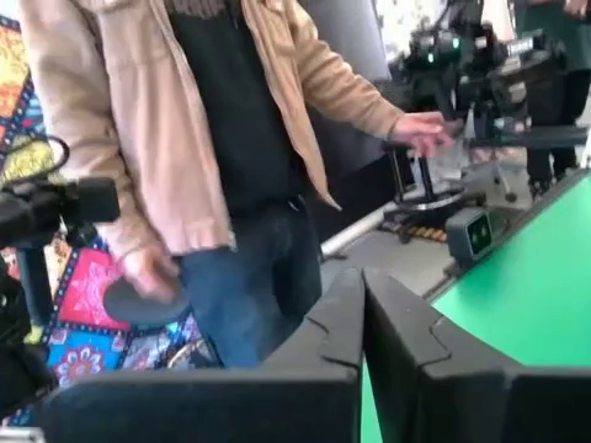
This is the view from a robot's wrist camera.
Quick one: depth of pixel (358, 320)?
0.072 metres

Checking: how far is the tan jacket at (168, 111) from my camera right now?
0.579 metres

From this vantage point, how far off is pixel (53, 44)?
0.553 metres

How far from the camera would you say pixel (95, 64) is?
0.573 metres

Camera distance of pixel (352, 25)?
2.569 metres

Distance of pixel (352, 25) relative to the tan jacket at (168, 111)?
2.350 metres

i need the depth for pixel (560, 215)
0.478 metres

